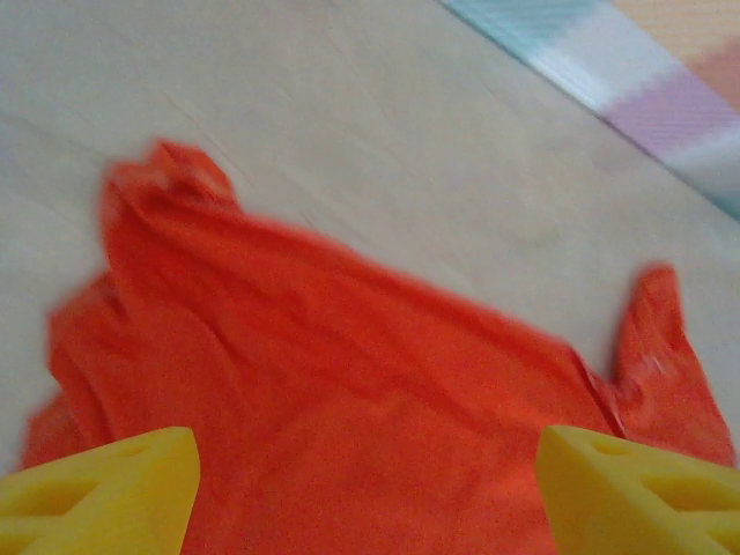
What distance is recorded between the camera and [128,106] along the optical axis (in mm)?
248

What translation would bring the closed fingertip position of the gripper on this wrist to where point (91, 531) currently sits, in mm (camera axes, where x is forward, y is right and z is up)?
(-34, -36, 2)

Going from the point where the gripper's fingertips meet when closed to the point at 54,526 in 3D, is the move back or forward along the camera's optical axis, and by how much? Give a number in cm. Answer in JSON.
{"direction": "back", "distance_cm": 3.6}

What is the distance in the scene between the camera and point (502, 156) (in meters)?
0.357

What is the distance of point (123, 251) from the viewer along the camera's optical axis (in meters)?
0.237

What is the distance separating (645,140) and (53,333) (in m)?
0.483

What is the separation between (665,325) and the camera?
0.399 metres

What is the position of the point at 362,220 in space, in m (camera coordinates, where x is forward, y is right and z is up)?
(0.299, -0.001, 0.039)

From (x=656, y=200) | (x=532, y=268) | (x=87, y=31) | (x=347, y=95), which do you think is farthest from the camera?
(x=656, y=200)

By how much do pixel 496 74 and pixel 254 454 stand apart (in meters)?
0.332

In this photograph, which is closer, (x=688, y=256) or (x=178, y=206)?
(x=178, y=206)

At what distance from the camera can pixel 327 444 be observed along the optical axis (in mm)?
264

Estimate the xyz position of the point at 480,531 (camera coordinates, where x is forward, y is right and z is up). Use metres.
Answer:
(0.297, 0.077, -0.167)

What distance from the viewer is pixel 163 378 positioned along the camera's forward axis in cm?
23.5

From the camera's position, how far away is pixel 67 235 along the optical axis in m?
0.229

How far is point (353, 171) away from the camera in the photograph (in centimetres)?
30.1

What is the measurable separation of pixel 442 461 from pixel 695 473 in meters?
0.239

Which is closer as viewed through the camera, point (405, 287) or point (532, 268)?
point (405, 287)

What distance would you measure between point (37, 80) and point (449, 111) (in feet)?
0.846

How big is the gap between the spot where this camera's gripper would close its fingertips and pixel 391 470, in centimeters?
20.2

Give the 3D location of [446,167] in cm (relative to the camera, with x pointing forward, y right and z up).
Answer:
(33.3, 6.1, 8.2)

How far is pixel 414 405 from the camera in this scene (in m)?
0.291

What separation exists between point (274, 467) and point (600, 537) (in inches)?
8.25

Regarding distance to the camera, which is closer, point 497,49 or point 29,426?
point 29,426

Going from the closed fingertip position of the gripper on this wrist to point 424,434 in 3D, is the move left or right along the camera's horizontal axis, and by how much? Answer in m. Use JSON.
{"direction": "right", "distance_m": 0.039}

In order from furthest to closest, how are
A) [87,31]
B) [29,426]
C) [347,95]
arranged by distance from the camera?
[347,95] → [87,31] → [29,426]

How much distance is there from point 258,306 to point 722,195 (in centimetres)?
47.8
